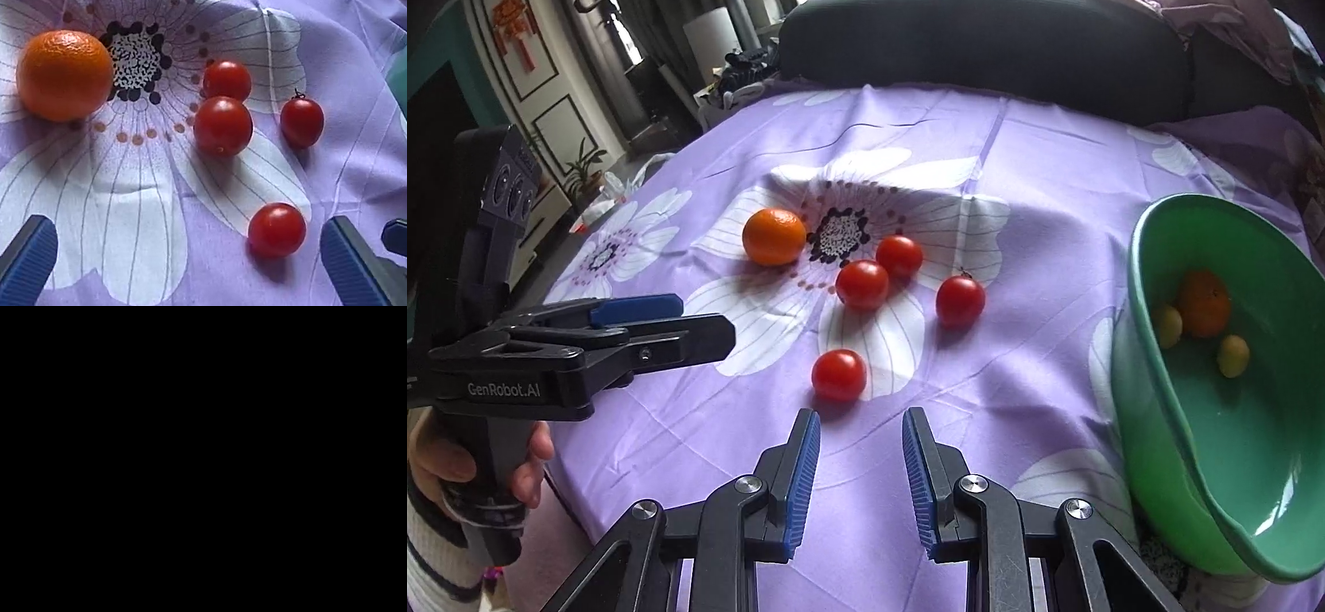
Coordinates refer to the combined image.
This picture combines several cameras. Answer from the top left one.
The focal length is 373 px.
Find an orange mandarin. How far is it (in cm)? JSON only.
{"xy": [65, 76], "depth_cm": 15.0}
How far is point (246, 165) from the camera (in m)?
0.204
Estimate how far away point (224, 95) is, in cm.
20.8
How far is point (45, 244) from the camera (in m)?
0.106
